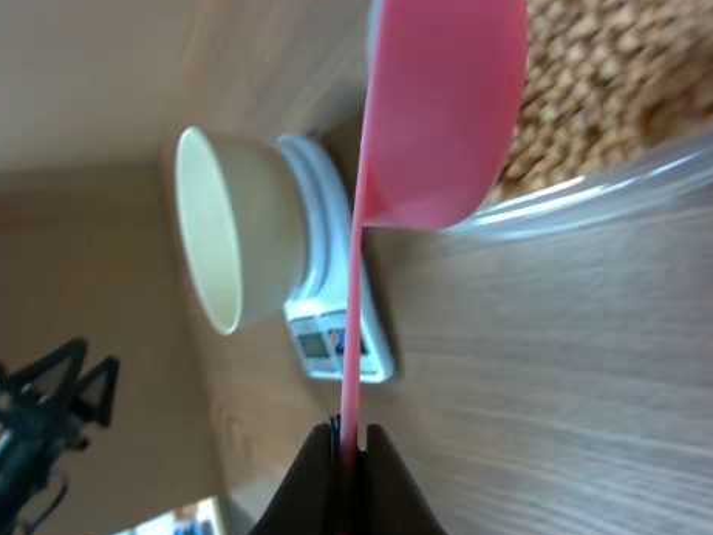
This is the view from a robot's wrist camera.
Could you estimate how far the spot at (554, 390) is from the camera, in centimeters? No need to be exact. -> 26 cm.
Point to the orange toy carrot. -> Not in view.
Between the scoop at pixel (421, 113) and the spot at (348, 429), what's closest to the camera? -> The spot at (348, 429).
